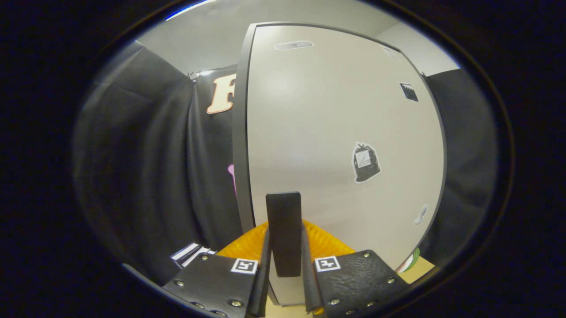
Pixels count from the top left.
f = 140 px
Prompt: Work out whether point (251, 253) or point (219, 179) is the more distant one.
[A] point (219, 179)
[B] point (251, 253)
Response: A

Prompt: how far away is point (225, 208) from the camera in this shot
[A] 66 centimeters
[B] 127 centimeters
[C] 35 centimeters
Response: A

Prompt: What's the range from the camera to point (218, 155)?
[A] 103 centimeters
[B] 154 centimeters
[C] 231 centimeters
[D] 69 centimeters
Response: D

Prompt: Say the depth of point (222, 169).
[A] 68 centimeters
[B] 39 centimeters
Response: A

